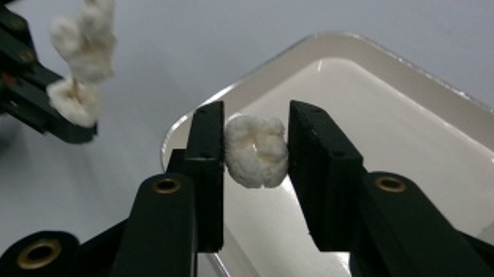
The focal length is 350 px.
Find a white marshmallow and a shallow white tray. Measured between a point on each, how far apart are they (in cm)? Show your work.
White marshmallow: pixel (257, 151), depth ~ 9.1 cm
Shallow white tray: pixel (426, 135), depth ~ 18.5 cm
Difference across the image ~ 10.0 cm
Depth difference = 18.5 - 9.1 = 9.4 cm
Total distance = sqrt(difference across the image**2 + depth difference**2) = sqrt(10.0**2 + 9.4**2) = 13.7 cm
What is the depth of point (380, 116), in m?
0.200
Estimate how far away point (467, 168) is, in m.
0.169
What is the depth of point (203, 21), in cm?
30.7
